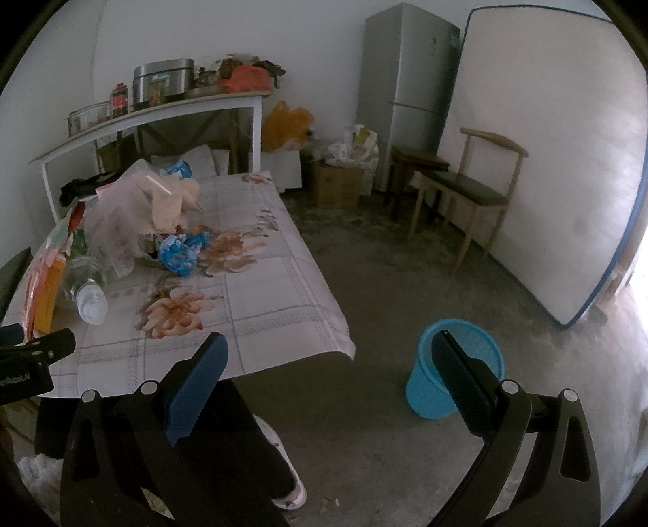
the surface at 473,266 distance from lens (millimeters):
1206
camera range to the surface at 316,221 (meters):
1.437
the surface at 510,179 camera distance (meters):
1.019
